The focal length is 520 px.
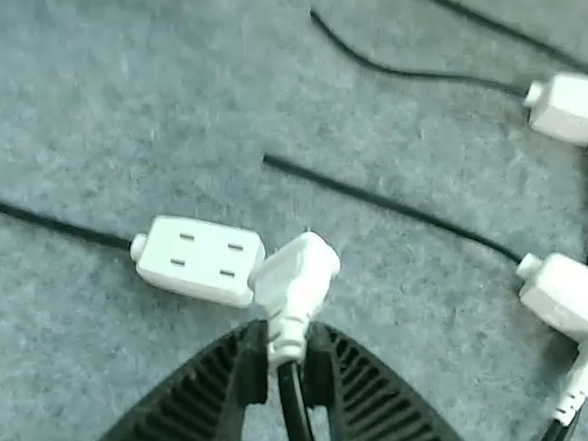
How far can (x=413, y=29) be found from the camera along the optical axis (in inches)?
11.51

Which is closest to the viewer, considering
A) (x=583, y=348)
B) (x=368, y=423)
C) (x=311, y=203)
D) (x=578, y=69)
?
(x=368, y=423)

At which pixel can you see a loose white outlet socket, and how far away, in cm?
[197, 259], 21.6 cm

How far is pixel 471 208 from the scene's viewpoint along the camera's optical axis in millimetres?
249

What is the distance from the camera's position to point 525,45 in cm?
29.0

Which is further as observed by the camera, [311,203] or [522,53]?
[522,53]

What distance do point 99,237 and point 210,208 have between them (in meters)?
0.05

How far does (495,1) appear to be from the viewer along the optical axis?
0.992 ft

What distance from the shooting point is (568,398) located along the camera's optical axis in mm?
198

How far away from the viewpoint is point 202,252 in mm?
217

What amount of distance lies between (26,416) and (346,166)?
173 millimetres

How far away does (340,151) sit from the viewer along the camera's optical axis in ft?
0.85

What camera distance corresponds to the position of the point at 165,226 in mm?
224

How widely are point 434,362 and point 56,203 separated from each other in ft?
0.60

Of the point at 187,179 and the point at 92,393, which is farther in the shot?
the point at 187,179

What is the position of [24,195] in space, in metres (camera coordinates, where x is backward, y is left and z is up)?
(-0.248, 0.122, 0.011)

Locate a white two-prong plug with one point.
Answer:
[296, 276]

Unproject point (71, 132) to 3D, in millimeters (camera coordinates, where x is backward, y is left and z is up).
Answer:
(-261, 107, 42)

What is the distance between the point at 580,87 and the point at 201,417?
236 millimetres
